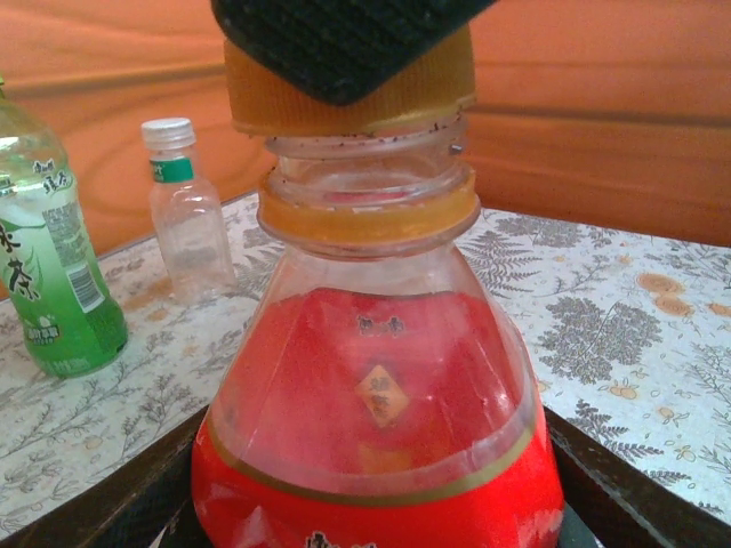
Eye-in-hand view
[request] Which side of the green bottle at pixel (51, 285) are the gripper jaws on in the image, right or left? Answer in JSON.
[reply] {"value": "right"}
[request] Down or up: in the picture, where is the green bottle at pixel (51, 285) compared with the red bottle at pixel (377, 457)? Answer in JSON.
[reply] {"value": "up"}
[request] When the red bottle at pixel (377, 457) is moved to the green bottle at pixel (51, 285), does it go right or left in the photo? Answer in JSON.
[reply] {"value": "left"}
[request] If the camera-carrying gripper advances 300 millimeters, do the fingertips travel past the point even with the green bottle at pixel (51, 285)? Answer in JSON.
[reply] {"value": true}
